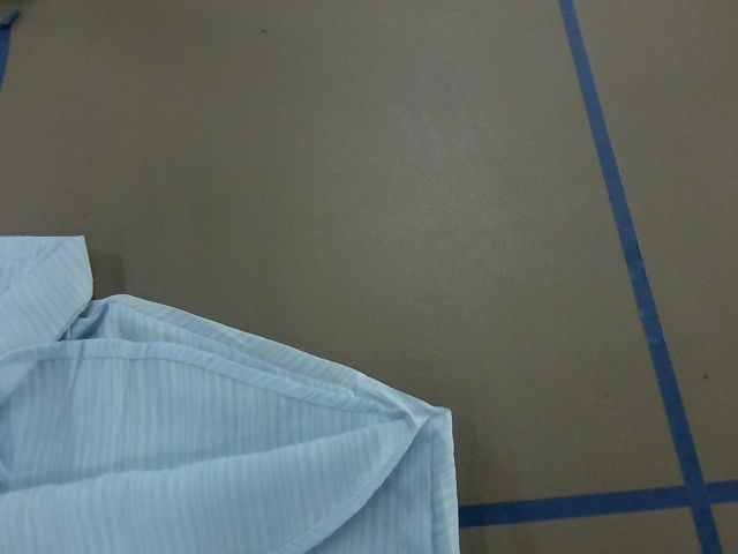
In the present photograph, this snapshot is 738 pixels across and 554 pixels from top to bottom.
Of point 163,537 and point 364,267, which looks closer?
point 163,537

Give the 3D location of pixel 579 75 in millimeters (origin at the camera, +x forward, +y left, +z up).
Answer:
(355, -139, 133)

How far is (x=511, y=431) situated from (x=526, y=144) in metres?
0.18

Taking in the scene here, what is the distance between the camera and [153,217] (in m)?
0.32

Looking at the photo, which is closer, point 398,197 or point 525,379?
point 525,379

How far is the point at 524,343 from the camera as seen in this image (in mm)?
292

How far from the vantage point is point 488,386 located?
28.4cm

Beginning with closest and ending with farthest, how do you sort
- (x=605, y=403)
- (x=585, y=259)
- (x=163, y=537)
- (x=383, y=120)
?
(x=163, y=537), (x=605, y=403), (x=585, y=259), (x=383, y=120)

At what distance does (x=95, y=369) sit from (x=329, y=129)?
0.20 m

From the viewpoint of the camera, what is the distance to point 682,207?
0.32 meters

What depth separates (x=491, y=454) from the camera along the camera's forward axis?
0.27 meters

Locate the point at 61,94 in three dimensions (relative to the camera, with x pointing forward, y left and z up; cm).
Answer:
(35.9, 20.8, 12.2)

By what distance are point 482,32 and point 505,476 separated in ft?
0.94

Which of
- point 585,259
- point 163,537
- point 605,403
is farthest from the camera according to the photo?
point 585,259

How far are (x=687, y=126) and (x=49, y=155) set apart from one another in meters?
0.41

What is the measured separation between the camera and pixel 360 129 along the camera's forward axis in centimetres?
34.4

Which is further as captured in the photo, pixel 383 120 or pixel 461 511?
pixel 383 120

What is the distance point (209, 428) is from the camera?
27.8cm

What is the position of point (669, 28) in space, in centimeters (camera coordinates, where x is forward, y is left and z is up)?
(36.8, -20.7, 17.1)

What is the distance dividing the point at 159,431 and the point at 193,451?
0.02m

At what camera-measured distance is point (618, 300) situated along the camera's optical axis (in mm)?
300

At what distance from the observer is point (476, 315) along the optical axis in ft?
0.98

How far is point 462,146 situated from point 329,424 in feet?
0.62
